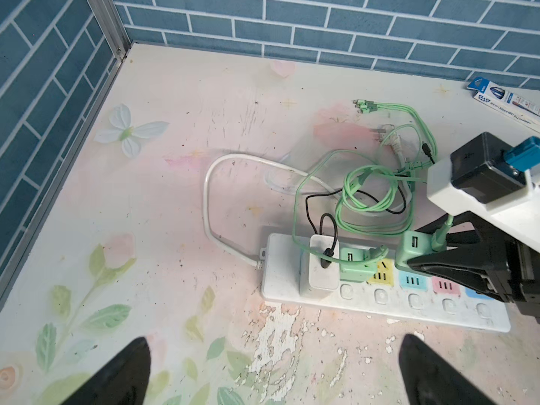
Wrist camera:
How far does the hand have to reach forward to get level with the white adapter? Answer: The fingertips would draw level with the white adapter after a forward move of 13.3cm.
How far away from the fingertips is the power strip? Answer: From the fingertips, the distance to the power strip comes to 29.1cm.
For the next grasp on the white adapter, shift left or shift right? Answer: In this image, the white adapter sits on the gripper's right.
